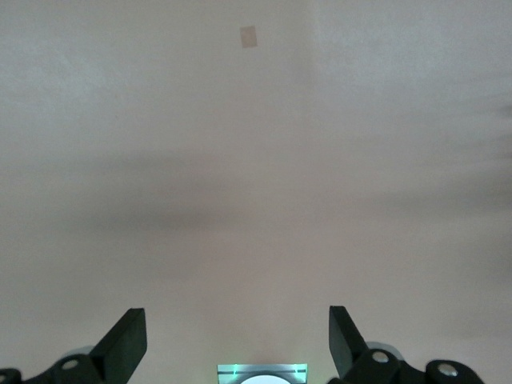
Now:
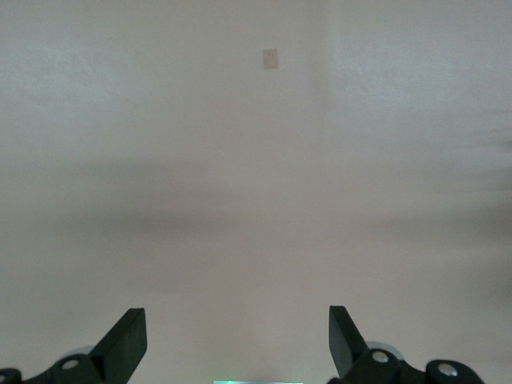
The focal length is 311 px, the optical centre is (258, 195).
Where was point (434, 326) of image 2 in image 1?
[437, 302]
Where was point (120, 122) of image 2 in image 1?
[102, 113]
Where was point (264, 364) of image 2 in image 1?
[266, 347]
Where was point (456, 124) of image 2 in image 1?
[449, 92]
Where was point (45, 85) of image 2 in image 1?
[23, 80]
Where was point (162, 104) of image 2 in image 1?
[142, 92]
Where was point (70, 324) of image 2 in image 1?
[74, 317]
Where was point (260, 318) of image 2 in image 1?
[258, 302]
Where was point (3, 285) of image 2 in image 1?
[6, 282]
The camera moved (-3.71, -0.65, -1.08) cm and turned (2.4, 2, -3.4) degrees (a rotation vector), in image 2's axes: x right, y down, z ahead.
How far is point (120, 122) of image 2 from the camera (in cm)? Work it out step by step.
Same point in image 1: (102, 113)
Lens distortion: small
With the camera's turn undone = (102, 113) rotated by (-2.4, -2, 3.4) degrees = (95, 116)
Disparity in x = 95 - 120 = -25 px
Pixels from centre = 95 - 258 = -163 px
Depth = (focal length * move right - pixels from centre * move ahead) / disparity = (311 * (-3.71) - (-163) * (-1.08)) / (-25) = (-1153.81 - 176.04) / (-25) = -1329.85 / (-25) = 53.2 cm
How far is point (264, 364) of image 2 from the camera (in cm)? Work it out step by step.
Same point in image 1: (266, 347)
Lens distortion: small
With the camera's turn undone = (266, 347) rotated by (-2.4, -2, 3.4) degrees = (246, 363)
Disparity in x = 246 - 264 = -18 px
Pixels from centre = 246 - 258 = -12 px
Depth = (focal length * move right - pixels from centre * move ahead) / disparity = (311 * (-3.71) - (-12) * (-1.08)) / (-18) = (-1153.81 - 12.96) / (-18) = -1166.77 / (-18) = 64.8 cm
